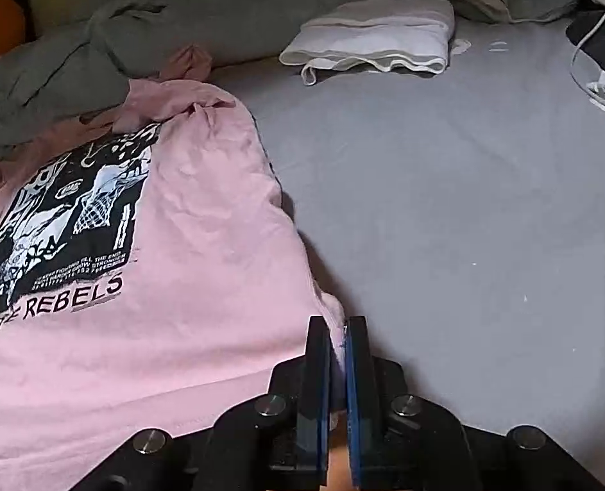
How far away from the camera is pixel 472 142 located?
0.24 metres

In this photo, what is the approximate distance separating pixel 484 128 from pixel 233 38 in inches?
17.06

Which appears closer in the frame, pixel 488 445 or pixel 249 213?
pixel 488 445

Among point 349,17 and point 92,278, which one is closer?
point 92,278

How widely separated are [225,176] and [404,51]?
0.705 ft

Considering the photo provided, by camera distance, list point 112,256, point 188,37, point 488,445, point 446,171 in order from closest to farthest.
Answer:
point 488,445 < point 446,171 < point 112,256 < point 188,37

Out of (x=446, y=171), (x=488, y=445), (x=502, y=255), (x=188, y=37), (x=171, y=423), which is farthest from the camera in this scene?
(x=188, y=37)

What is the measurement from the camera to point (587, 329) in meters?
0.13

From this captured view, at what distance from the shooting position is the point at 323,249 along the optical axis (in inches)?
8.22

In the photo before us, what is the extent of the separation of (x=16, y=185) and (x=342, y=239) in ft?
1.67

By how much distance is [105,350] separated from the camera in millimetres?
185

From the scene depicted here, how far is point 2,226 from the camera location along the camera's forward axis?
36.7cm

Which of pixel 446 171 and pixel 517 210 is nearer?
pixel 517 210

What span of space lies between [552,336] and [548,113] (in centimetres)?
18.1

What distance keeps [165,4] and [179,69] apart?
0.31 m

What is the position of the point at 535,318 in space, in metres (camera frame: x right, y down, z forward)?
(0.097, 0.032, 0.143)

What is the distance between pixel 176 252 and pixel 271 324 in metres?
0.10

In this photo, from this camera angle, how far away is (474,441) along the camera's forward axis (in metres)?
0.07

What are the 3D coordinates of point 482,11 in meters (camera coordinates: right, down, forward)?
(0.243, -0.321, 0.431)

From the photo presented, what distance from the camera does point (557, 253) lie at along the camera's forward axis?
158 millimetres

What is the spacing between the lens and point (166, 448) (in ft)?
0.22

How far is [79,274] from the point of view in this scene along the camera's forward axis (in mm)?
247

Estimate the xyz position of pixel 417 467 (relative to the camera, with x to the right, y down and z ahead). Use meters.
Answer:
(0.021, 0.043, 0.065)
